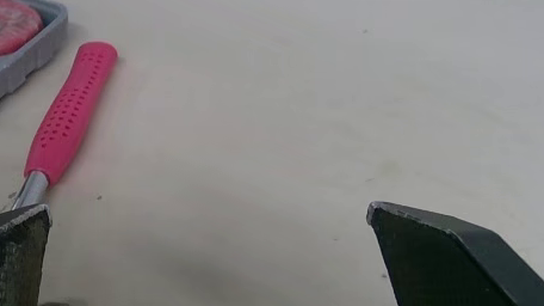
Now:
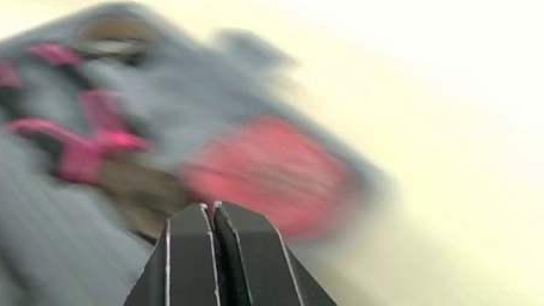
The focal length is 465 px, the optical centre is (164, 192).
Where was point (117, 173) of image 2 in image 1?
out of view
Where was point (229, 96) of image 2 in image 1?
out of view
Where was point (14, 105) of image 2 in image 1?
out of view
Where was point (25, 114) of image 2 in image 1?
out of view
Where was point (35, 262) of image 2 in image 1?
out of view
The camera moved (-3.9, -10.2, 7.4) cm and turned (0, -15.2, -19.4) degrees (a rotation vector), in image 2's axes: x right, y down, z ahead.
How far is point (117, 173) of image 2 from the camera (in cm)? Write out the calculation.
In image 1: out of view, so can't triangulate
Depth: about 19.6 cm
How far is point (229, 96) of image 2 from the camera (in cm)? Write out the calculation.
In image 1: out of view, so can't triangulate
Depth: about 24.3 cm
